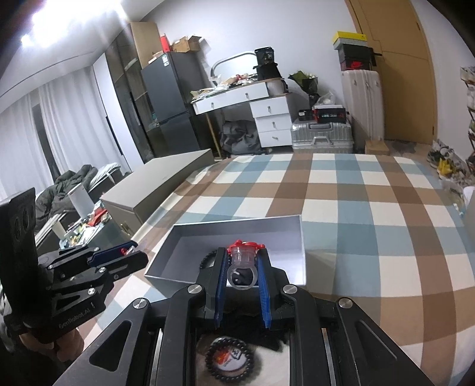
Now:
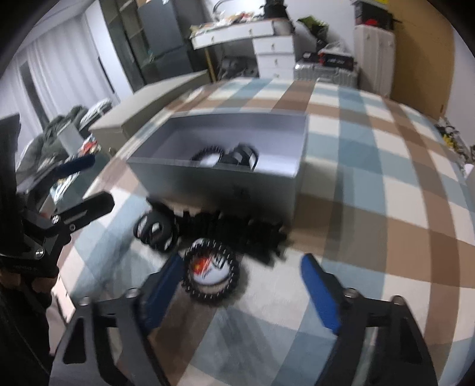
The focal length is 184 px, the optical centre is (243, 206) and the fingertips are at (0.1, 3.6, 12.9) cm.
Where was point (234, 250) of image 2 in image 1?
[248, 343]
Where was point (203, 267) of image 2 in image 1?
[223, 358]
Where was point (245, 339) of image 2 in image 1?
out of view
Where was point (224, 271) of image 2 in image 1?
[241, 361]
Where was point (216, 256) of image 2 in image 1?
[234, 350]
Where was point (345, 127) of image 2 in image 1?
[343, 207]
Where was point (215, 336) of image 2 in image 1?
out of view
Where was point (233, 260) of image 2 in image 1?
[248, 353]
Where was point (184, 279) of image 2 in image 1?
[209, 367]
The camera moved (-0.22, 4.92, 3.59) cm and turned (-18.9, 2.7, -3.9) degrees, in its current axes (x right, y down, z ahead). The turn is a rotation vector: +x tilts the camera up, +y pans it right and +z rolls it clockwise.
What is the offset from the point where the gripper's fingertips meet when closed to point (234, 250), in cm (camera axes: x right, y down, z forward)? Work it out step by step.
Same point in image 1: (248, 343)
Lens distortion: too large to triangulate
Estimated depth ~ 15.0 cm
Right of the camera = (x - centre x) * depth / focal length = (234 - 243) * 15.0 / 184 = -0.7 cm
Down from the camera = (y - centre y) * depth / focal length = (250 - 206) * 15.0 / 184 = 3.6 cm
Offset = (right, down, depth) - fingertips = (-0.7, 3.6, 15.0) - (0.1, 3.6, 12.9) = (-0.8, 0.0, 2.1) cm
Would closing now pinch that exact spot? no
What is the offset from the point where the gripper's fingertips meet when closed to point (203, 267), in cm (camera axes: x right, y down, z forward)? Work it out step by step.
Same point in image 1: (223, 358)
Lens distortion: too large to triangulate
Estimated depth ~ 14.5 cm
Right of the camera ~ -3.3 cm
Down from the camera ~ 5.1 cm
Offset = (right, down, depth) - fingertips = (-3.3, 5.1, 14.5) - (0.1, 3.6, 12.9) = (-3.4, 1.5, 1.6) cm
Would closing now pinch that exact spot? no
